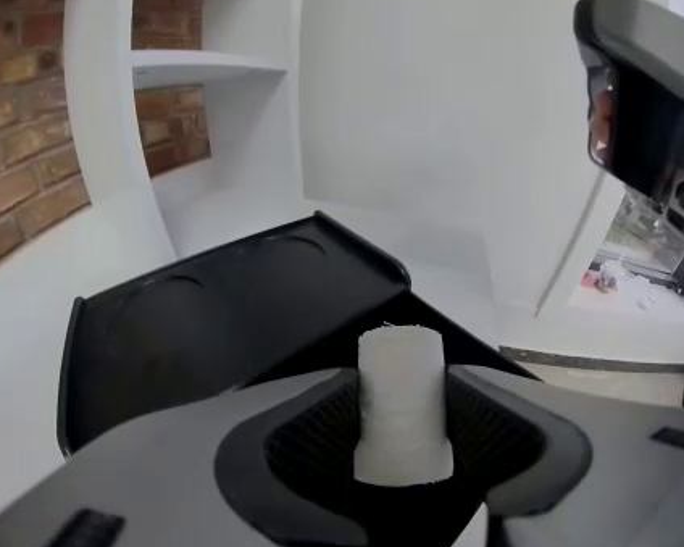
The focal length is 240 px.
What is the Euclidean distance between the point seen at (207, 315) and pixel (247, 286)?
about 3.9 cm
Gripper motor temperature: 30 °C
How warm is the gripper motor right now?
The gripper motor is at 30 °C.
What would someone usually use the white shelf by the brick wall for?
It is normally used for storing or displaying things.
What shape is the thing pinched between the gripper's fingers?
A short, upright cylinder.
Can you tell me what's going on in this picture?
A gripper is holding a whitish cylindrical object above a black tray-like surface, with white walls, a shelf and some brickwork behind it.
how about pixel (425, 70), is it farther than 20 cm from the camera
Reply YES or NO.
YES
